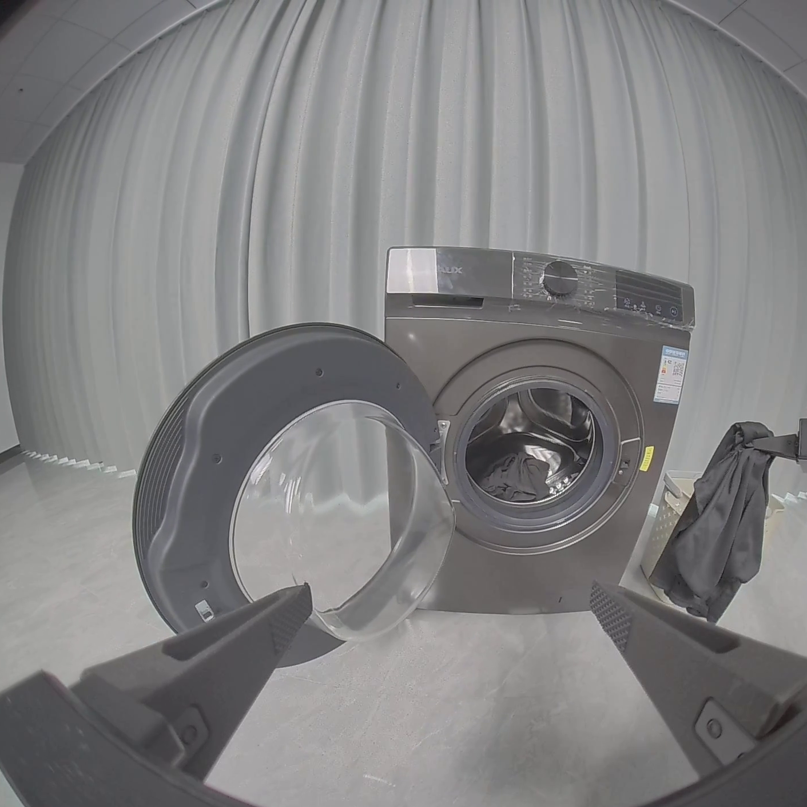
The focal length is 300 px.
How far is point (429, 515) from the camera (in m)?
0.449
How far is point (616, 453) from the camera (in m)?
0.572
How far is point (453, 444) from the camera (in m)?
0.584
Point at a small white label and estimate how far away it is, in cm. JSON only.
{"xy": [671, 367], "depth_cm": 49.8}
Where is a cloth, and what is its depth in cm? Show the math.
Position in the image: (519, 477)
Edges: (482, 478), (546, 476)
Span in pixels = √((546 - 482)² + (478 - 476)²) = 64 px
Actual span ≈ 17.8 cm
Distance = focal length × actual span / span in pixels = 300 × 17.8 / 64 = 83.4 cm
